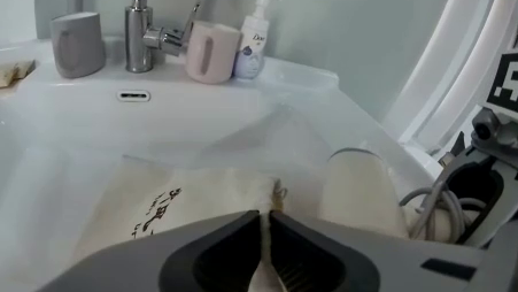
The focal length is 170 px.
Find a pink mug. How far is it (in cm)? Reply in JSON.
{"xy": [215, 43], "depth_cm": 24.2}
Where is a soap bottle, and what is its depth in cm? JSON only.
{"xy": [248, 66], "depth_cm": 32.2}
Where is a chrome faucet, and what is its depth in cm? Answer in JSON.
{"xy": [144, 38], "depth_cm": 22.8}
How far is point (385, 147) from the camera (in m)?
0.32
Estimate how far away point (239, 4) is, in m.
0.40
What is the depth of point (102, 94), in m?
0.22
